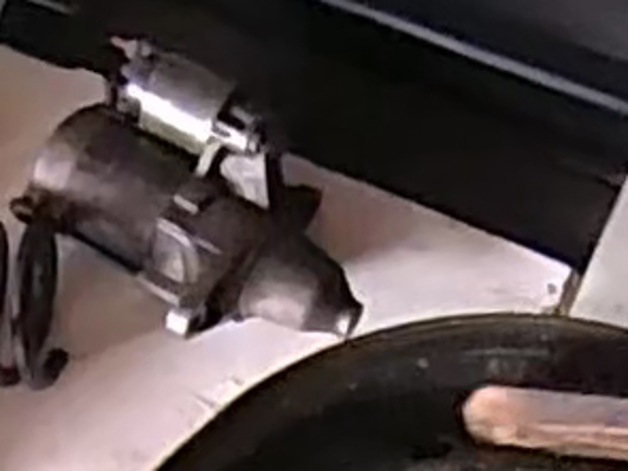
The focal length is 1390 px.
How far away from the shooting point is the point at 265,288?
2.405ft

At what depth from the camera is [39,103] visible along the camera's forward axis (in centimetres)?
86.4

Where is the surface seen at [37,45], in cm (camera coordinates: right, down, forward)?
(-16.8, -11.5, 83.6)

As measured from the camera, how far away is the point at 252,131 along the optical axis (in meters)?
0.74

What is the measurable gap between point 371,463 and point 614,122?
280mm

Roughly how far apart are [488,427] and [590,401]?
0.04 meters

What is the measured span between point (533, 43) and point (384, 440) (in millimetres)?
339

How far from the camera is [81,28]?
0.83 metres

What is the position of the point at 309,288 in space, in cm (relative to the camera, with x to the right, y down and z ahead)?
(-0.2, 2.8, 73.6)

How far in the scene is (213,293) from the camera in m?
0.72

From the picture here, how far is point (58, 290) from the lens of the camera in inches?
30.78

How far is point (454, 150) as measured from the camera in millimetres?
814

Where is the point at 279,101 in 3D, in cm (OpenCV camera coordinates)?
(-2.1, -8.1, 83.1)

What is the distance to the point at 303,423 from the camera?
610mm

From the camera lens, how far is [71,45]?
834 mm

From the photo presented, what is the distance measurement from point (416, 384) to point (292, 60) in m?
0.28
